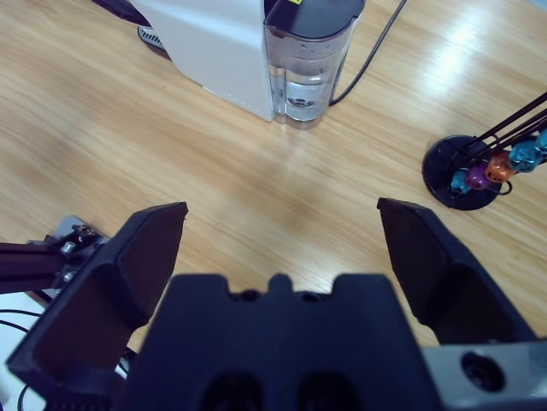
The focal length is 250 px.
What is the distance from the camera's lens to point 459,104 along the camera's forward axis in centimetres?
38.3

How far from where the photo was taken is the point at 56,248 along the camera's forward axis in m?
0.327

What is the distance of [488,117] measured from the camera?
1.239 feet

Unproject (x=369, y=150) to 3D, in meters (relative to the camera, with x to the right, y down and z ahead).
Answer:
(0.133, -0.100, 0.378)

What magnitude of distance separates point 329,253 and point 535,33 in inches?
20.05

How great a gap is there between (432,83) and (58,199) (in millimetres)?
602

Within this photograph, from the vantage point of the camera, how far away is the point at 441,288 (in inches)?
2.99

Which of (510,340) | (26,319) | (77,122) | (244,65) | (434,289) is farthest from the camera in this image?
(77,122)

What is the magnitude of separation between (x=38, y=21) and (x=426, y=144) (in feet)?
2.342

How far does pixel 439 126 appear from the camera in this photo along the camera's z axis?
379 millimetres

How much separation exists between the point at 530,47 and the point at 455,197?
0.305m

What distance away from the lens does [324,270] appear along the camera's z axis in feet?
1.157

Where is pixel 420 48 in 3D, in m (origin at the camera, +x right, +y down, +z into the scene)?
(0.224, -0.269, 0.400)

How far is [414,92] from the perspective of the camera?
38.9 cm

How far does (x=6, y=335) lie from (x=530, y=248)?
760 millimetres

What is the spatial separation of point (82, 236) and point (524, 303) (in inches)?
23.85

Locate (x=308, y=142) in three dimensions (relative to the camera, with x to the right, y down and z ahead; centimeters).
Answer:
(4.3, -11.3, 38.3)

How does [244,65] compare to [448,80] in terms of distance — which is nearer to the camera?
[244,65]

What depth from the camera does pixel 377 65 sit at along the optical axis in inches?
15.68

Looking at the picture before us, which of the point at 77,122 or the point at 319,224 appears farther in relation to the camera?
the point at 77,122

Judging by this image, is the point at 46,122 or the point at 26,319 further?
the point at 46,122

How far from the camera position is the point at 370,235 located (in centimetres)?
35.8

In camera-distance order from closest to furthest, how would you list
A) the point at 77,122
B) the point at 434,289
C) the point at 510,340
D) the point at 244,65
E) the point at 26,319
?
the point at 510,340 → the point at 434,289 → the point at 244,65 → the point at 26,319 → the point at 77,122
